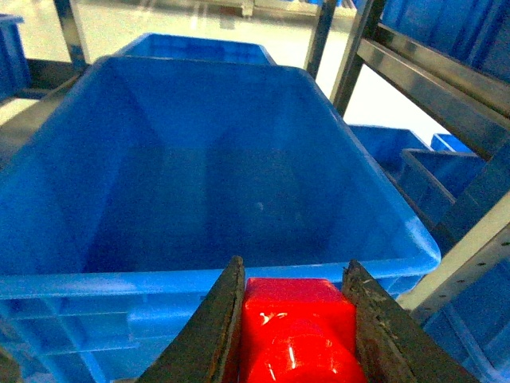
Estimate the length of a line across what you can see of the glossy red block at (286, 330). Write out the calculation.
True span: about 2.9 cm
Opposite edges: (241, 330), (355, 330)
Span in the image = 355 - 241 = 114 px
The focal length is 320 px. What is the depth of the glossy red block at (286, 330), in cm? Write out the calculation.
Depth = focal length * true span / span in the image = 320 * 2.9 / 114 = 8.1 cm
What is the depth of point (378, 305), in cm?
7.6
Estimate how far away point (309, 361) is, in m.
0.066
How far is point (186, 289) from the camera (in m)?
0.185
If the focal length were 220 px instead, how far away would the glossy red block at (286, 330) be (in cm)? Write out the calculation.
Depth = focal length * true span / span in the image = 220 * 2.9 / 114 = 5.6 cm
